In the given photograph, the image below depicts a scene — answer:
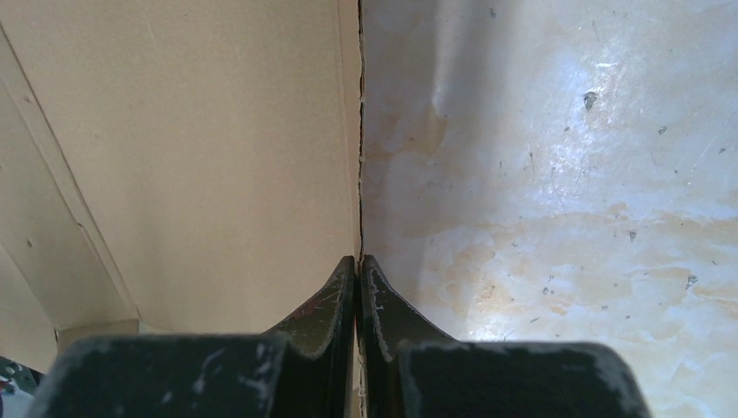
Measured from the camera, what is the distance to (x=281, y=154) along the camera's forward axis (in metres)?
0.175

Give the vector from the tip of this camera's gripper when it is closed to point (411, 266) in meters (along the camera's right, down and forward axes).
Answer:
(0.024, 0.006, 0.034)

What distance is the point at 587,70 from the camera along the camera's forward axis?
4.89 inches

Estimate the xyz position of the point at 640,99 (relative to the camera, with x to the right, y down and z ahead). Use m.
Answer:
(0.090, -0.037, 0.123)

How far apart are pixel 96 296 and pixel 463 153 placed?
28.5 cm

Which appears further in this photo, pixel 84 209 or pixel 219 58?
pixel 84 209

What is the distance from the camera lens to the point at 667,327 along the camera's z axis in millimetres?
158

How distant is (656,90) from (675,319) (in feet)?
0.319

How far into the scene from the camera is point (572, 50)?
4.84 inches

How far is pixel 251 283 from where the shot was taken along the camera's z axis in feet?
0.737

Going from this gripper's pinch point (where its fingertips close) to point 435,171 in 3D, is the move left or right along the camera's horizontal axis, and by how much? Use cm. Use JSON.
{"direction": "right", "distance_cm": 3.2}

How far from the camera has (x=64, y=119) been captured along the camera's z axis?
208 mm

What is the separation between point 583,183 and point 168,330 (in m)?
0.282

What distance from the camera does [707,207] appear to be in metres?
0.132

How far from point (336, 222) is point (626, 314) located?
135mm

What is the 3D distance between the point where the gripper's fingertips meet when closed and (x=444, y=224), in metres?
0.044

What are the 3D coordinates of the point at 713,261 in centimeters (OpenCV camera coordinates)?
(13.0, 1.9, 14.0)

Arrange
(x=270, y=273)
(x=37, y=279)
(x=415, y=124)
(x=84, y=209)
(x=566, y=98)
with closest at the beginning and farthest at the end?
1. (x=566, y=98)
2. (x=415, y=124)
3. (x=270, y=273)
4. (x=84, y=209)
5. (x=37, y=279)

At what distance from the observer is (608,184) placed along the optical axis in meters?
0.139

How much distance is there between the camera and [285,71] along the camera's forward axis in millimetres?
155

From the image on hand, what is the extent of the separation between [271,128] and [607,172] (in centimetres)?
13.8

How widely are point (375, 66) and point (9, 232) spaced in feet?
0.955

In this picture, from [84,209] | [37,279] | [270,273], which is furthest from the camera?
[37,279]

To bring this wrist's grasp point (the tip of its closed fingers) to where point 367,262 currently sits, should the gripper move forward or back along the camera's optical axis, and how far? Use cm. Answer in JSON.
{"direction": "back", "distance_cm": 1.8}

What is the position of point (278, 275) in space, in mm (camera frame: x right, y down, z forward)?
(-52, 36, 214)

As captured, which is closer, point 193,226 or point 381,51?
point 381,51

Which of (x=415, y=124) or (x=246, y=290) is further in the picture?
(x=246, y=290)
